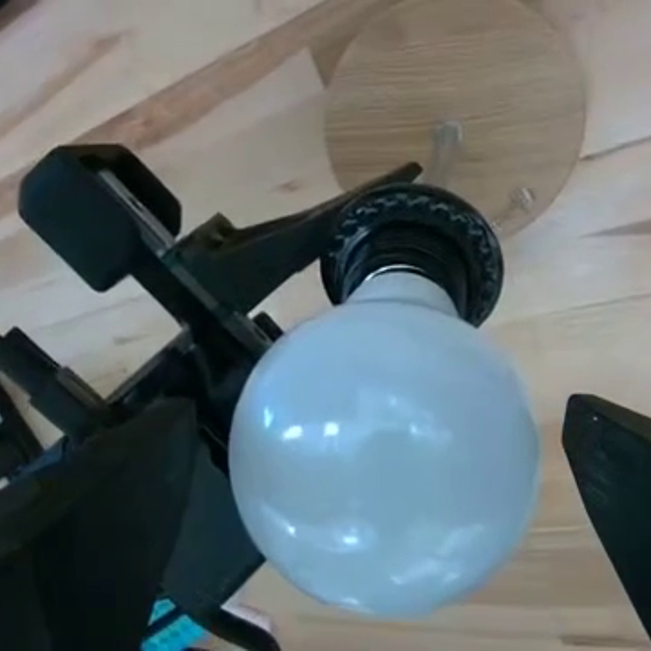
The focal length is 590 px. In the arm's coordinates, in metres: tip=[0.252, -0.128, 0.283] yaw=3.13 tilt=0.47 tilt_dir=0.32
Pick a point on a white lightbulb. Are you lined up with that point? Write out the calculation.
White lightbulb: at (384, 451)
Spot straight below the gripper: (400, 423)
Gap right in the picture ~ 0.002 m
Gap up in the picture ~ 0.005 m (measured parallel to the ground, though from here the point appears below the landing spot)
Picture right, in the arm's axes = (cos(yaw), sin(yaw)) = (cos(3.13), sin(3.13)) = (-1.000, 0.012)
Picture up, in the arm's axes = (-sin(yaw), cos(yaw)) = (-0.012, -1.000)
Move = gap right * picture right + gap up * picture up = 0.002 * (-1.000, 0.012) + 0.005 * (-0.012, -1.000) = (-0.002, -0.005) m
Target = tip + move = (0.252, -0.128) + (-0.002, -0.005) = (0.250, -0.133) m
Distance to move = sqrt((-0.002)**2 + (-0.005)**2) = 0.005 m
Lined up (within 0.02 m)? 0.005 < 0.02, so yes
